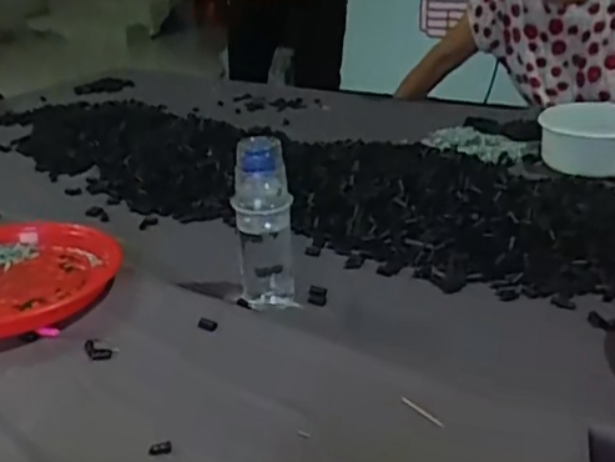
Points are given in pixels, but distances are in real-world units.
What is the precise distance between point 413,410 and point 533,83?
3.089 ft

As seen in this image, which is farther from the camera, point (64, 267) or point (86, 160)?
point (86, 160)

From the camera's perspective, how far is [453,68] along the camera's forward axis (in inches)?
60.59

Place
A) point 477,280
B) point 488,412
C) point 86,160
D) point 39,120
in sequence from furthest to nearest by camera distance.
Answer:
1. point 39,120
2. point 86,160
3. point 477,280
4. point 488,412

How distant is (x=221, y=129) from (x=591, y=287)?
66.2 centimetres

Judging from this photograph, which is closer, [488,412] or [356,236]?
[488,412]

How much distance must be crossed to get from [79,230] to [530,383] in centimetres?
53.8

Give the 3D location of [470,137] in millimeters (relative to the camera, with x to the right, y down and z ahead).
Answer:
(275, -157, 1221)

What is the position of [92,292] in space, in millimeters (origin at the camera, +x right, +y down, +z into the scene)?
(-228, 66, 745)

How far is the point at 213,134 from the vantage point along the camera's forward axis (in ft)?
3.882

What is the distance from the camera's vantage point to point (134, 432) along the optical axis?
593 mm

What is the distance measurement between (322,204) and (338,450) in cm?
45.0

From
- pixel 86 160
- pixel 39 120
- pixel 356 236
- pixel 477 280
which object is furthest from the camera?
pixel 39 120

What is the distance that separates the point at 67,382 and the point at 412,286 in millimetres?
396

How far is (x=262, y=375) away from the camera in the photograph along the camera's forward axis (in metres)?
0.643

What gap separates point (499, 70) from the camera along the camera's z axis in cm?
151.9

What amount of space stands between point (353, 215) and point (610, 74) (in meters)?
0.591

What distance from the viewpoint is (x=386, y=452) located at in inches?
23.13

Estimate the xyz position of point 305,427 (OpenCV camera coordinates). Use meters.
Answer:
(-0.002, 0.162, 0.591)

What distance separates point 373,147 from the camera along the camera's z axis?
1062mm

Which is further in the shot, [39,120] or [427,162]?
[39,120]

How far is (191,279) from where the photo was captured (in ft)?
2.914

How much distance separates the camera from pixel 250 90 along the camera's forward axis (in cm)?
159.5
